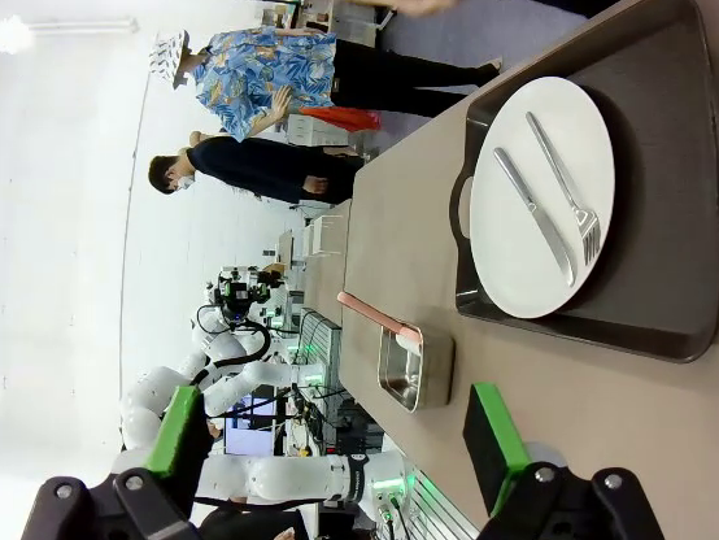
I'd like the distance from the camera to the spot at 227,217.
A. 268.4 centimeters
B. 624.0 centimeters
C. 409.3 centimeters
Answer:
C.
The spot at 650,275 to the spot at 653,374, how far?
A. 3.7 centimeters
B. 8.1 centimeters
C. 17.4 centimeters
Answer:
B.
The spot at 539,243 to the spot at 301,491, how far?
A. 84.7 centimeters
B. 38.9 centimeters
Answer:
A.
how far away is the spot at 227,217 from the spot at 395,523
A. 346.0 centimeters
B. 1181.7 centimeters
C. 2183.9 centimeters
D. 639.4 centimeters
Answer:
A.
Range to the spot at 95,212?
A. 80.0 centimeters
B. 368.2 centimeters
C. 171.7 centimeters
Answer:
B.
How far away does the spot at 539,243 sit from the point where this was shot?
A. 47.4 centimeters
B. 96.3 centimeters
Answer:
A.
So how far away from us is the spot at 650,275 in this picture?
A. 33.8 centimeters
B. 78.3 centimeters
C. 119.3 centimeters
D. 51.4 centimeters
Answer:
A.
